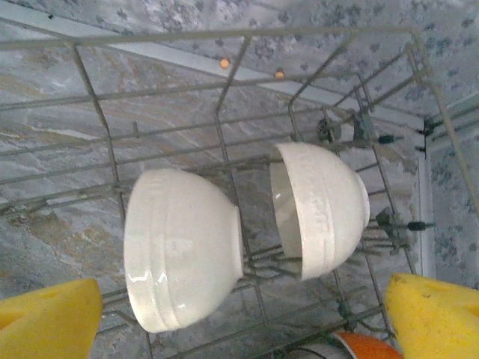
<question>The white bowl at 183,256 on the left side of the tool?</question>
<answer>yes</answer>
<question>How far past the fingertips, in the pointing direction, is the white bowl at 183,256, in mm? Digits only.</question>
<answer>63</answer>
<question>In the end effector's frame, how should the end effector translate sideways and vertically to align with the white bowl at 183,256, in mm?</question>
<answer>33 left / 39 down</answer>
